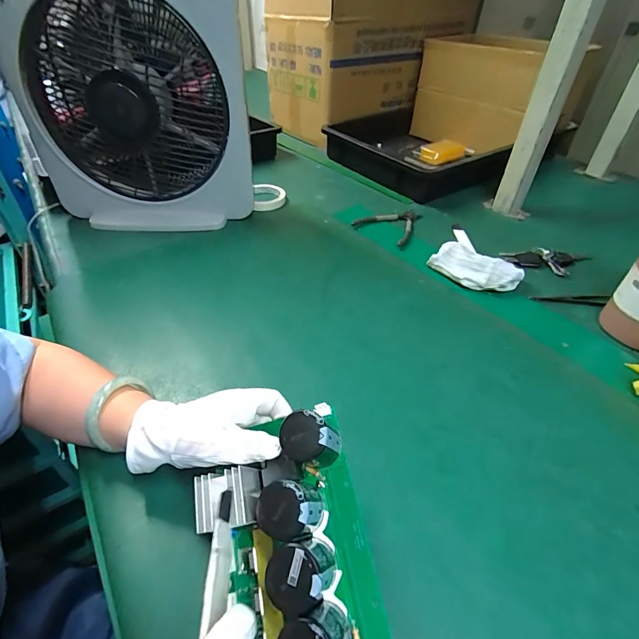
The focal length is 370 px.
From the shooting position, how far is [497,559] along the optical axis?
325 mm

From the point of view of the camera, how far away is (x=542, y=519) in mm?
349

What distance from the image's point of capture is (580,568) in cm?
32.4

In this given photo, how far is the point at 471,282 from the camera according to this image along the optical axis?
0.576m

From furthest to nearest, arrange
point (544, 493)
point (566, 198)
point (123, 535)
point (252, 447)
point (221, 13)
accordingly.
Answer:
1. point (566, 198)
2. point (221, 13)
3. point (544, 493)
4. point (123, 535)
5. point (252, 447)

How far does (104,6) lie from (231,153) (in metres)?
0.249

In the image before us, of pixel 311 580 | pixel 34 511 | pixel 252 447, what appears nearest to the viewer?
pixel 311 580

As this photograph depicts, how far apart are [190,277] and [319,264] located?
206 millimetres

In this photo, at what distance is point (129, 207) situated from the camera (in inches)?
26.27

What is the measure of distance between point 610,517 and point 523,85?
84.6 cm

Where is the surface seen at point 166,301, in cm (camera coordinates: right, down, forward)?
(-22.1, -2.8, 52.0)

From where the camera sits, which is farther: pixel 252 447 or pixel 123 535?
pixel 123 535

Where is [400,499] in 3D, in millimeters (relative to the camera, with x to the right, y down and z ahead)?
(72, 163, 356)

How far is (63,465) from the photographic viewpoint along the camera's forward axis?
0.622 meters

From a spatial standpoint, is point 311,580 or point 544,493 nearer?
point 311,580

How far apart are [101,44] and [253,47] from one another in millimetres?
1568

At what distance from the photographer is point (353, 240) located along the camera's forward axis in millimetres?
666

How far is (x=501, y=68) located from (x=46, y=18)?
0.875 meters

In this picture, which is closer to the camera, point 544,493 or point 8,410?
point 8,410

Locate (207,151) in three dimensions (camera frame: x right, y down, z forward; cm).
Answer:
(-19.2, -28.7, 61.0)

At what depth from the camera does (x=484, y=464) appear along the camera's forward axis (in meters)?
0.382

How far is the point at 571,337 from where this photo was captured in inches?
20.40

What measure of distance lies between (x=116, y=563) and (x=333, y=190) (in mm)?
749
